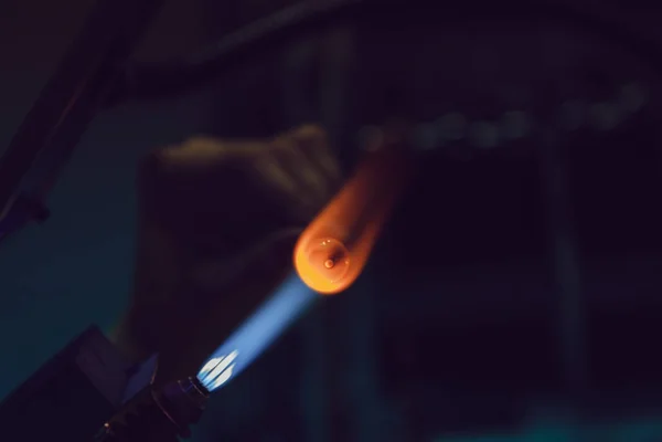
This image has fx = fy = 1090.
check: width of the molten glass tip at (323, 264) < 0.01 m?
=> No
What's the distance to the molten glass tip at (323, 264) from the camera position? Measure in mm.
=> 472
